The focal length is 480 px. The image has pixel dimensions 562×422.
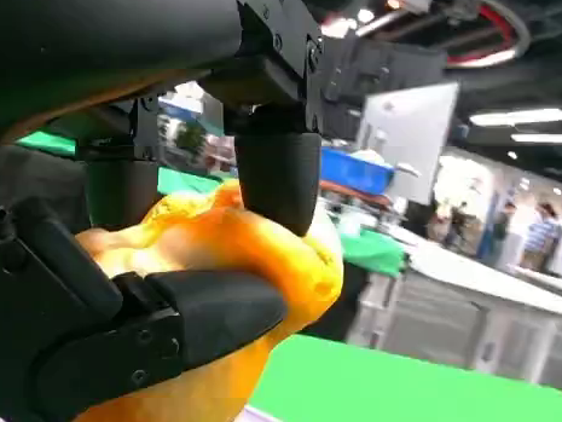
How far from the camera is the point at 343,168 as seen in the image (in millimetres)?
1181

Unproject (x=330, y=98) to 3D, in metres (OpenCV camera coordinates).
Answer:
(0.273, -0.628, 2.644)

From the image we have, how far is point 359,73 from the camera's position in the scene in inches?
101.33

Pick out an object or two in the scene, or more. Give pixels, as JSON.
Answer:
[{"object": "bread", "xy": [202, 394]}]

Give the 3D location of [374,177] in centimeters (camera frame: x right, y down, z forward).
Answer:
(22.8, -8.5, 119.2)

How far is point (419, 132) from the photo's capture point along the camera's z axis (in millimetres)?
1515

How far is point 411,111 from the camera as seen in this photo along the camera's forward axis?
1597 millimetres

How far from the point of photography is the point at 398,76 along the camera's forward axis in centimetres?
246.9

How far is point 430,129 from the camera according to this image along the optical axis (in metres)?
1.463

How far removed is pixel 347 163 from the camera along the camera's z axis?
117.6 centimetres

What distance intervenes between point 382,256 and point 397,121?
720mm

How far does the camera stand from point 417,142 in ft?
4.964
